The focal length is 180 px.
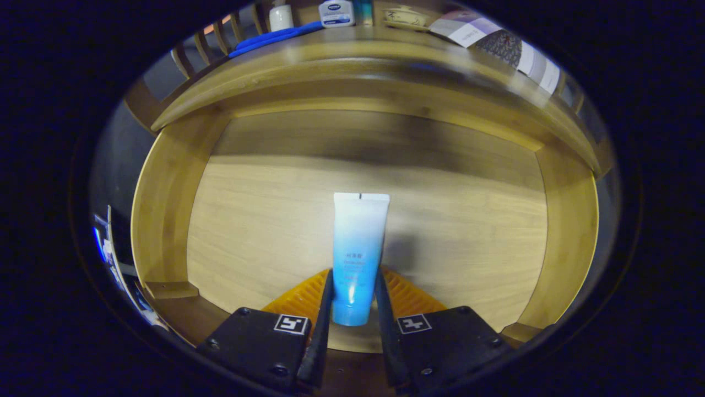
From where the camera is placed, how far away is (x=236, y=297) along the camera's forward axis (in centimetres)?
13.6

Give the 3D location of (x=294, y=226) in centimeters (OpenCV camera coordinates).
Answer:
(-5.9, 2.8, 15.8)

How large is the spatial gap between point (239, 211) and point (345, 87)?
191 mm

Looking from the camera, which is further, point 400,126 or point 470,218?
point 400,126

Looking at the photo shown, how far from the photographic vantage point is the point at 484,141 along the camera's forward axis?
0.566 feet

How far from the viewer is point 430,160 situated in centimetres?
16.9

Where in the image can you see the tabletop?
(385, 50)

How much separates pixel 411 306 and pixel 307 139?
0.648 ft

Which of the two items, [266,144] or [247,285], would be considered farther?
[266,144]

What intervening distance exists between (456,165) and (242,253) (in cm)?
25.3

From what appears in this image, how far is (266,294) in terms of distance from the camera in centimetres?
13.9

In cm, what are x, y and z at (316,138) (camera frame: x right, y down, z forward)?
(-4.5, -7.9, 18.0)

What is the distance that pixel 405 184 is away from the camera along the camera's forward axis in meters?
0.164

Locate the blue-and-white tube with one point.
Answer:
[357, 248]

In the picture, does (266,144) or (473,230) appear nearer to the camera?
(473,230)

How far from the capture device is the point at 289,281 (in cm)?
14.5

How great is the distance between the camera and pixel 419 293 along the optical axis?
9.4 centimetres

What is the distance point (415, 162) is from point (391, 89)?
0.314 ft

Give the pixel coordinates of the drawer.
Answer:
[166, 220]

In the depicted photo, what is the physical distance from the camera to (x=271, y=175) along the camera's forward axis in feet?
0.558
